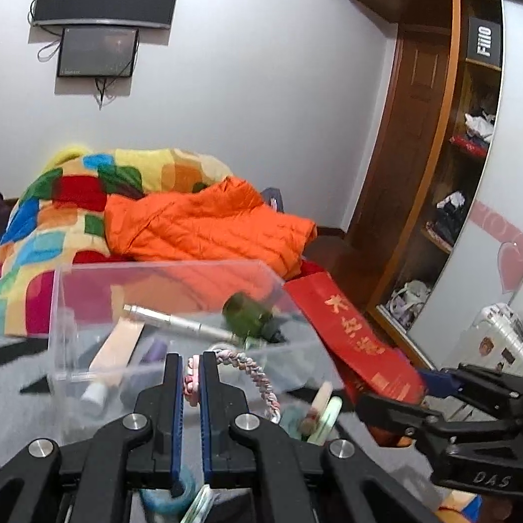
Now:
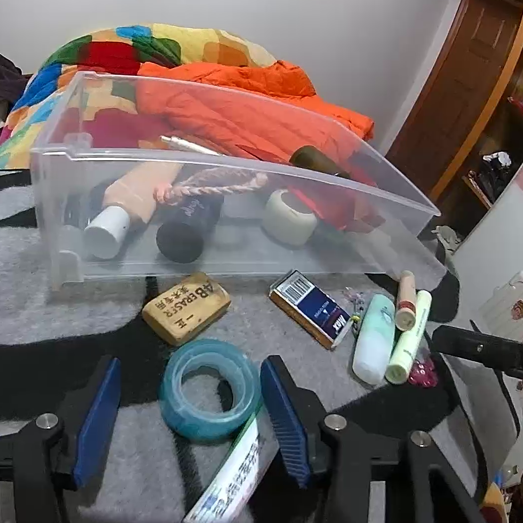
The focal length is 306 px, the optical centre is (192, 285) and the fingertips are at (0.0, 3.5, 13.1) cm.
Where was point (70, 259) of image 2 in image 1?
[74, 416]
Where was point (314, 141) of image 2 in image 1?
[246, 282]
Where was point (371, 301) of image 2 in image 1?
[284, 415]
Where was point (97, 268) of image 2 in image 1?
[90, 420]
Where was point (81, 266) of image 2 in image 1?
[81, 421]
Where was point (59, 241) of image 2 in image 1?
[66, 407]
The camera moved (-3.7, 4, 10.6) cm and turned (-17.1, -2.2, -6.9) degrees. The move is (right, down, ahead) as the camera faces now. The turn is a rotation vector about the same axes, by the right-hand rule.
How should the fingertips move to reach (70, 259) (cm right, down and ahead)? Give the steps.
In image 1: (74, 416)
Lens distortion: too large to triangulate
Depth ≈ 13.7 cm
Right of the camera ≈ -5.8 cm
Down from the camera ≈ -1.2 cm
From the fingertips = (right, down, depth) − fingertips = (-5.8, -1.2, 13.7) − (0.0, 3.5, 13.1) = (-5.8, -4.7, 0.6) cm
Would closing now pinch that exact spot? no
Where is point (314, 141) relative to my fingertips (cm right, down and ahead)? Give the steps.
In image 1: (246, 282)
Lens distortion: too large to triangulate
Depth ≈ 27.2 cm
Right of the camera ≈ 12.6 cm
Down from the camera ≈ -14.9 cm
From the fingertips = (right, down, depth) − fingertips = (12.6, -14.9, 27.2) − (0.0, 3.5, 13.1) = (12.6, -18.4, 14.1) cm
Would closing now pinch that exact spot? no
